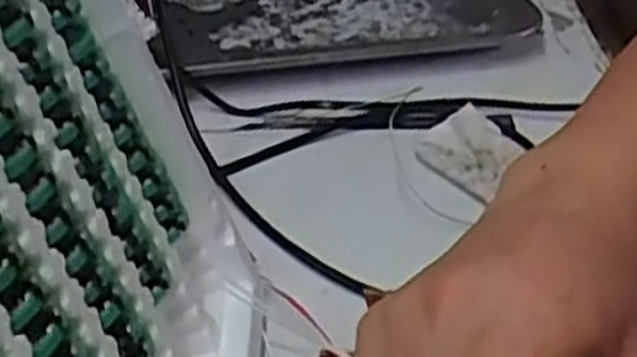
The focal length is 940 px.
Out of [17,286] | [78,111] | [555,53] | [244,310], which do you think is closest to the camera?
[17,286]

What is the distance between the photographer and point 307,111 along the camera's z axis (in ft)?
1.724

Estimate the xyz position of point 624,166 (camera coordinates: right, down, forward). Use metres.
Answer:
(0.097, -0.004, 0.297)

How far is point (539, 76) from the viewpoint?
0.584m

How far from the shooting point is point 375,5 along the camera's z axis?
0.656m

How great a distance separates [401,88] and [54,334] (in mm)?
354

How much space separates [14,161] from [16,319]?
0.040 m

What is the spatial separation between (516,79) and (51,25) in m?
0.369

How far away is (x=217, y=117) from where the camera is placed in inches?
20.86

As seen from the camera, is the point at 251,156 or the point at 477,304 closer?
the point at 477,304

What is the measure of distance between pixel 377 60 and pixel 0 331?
38.0 cm

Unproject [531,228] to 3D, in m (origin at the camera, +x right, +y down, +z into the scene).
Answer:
(0.060, 0.014, 0.264)

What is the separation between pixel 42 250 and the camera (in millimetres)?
241

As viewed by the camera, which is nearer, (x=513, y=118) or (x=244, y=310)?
(x=244, y=310)

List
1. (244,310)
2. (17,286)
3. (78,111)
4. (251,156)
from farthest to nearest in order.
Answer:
(251,156) → (244,310) → (78,111) → (17,286)

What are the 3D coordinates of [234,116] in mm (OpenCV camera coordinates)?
(-47, -35, 527)

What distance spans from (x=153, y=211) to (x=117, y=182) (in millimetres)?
27

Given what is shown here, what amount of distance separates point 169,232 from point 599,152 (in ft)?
0.483

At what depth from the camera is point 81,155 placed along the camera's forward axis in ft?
0.903

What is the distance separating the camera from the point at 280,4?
65.5cm

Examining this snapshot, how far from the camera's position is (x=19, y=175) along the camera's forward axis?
238mm

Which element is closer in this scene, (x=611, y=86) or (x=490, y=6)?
(x=611, y=86)

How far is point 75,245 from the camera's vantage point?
0.256 m
